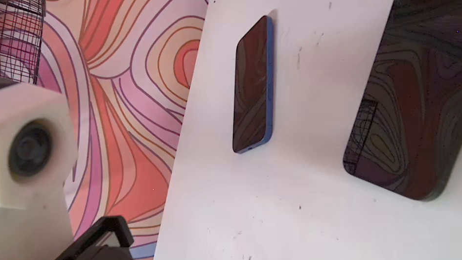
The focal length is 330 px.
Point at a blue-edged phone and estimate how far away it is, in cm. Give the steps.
Pixel: (253, 122)
Edges: (252, 148), (256, 23)
Span in the image = sqrt((256 - 252)**2 + (148 - 23)**2) = 125 px
Real span ~ 15.1 cm
Depth = focal length * real span / span in the image = 330 * 15.1 / 125 = 39.9 cm
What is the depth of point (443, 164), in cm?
18.9
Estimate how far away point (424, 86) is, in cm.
20.7
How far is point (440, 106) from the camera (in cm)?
19.6
